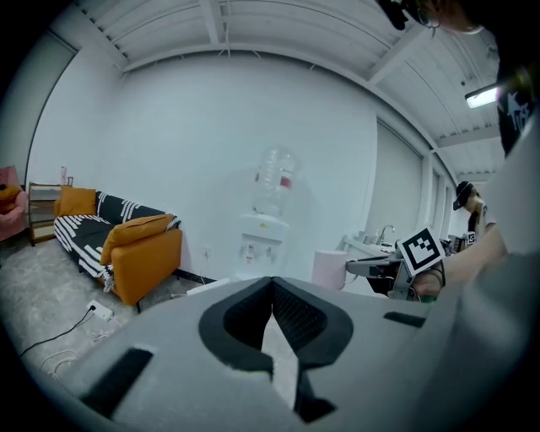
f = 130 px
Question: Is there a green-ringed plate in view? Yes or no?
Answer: No.

Question: how far past point column 278, row 246 is point column 369, row 143, depth-wise
Use inches.
Answer: ~13.8in.

Question: Where along the depth axis is the cup, counting from the camera, in inches?
Answer: ~10.2in.

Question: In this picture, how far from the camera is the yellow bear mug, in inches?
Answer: Can't see any yellow bear mug.

Question: Find the distance between point column 196, row 247 and the camera. Use inches.
Answer: ~43.1in.

